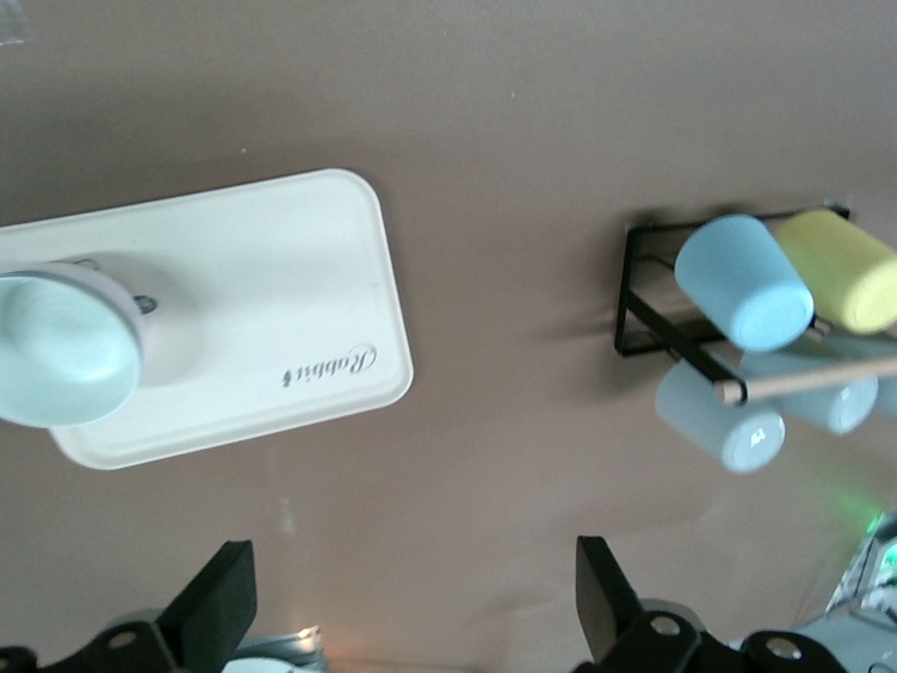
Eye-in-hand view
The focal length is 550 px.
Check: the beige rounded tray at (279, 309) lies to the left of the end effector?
yes

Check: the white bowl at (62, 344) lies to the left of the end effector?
yes

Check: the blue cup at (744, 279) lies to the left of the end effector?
no

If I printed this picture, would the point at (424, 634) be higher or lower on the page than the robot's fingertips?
lower

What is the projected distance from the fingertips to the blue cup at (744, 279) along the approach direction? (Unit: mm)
213 mm

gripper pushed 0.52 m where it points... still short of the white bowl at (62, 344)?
no

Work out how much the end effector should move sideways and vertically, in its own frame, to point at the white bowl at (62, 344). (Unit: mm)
left 290 mm, up 39 mm

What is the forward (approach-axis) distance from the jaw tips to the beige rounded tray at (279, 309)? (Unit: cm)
29.6 cm

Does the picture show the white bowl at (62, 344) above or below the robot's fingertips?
above

